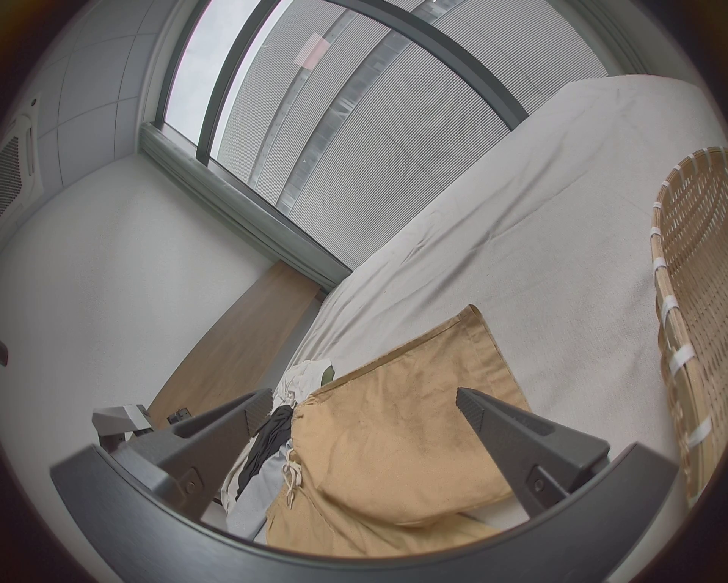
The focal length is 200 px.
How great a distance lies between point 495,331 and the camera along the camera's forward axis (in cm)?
20.6

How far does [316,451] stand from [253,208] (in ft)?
4.649

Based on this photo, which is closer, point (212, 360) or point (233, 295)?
point (212, 360)

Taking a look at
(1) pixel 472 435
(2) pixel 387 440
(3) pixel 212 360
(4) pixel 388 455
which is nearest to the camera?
(1) pixel 472 435

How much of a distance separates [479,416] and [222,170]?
75.20 inches

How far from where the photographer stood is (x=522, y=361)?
6.10 inches

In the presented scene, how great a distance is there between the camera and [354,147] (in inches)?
37.13

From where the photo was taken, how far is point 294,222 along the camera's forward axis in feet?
4.472

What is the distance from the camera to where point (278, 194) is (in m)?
1.248

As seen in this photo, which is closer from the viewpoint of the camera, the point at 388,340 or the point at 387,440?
the point at 387,440

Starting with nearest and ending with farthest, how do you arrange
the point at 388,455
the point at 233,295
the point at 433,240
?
1. the point at 388,455
2. the point at 433,240
3. the point at 233,295

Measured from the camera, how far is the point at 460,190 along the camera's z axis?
648mm

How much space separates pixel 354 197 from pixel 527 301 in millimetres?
1132

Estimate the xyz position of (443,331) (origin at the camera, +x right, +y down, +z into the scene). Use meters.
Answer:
(0.120, 0.058, 0.280)

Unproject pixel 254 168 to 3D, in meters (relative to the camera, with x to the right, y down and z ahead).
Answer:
(-0.785, -0.893, 1.160)

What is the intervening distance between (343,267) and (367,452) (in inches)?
49.77

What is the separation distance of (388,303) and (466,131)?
3.189ft

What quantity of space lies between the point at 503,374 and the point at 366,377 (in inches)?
10.43

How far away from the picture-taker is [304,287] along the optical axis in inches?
56.27

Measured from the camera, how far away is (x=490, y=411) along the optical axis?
62mm

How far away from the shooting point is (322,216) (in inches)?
49.88

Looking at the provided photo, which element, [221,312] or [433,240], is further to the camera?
[221,312]

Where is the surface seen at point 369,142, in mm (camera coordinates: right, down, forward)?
(30, -811, 905)
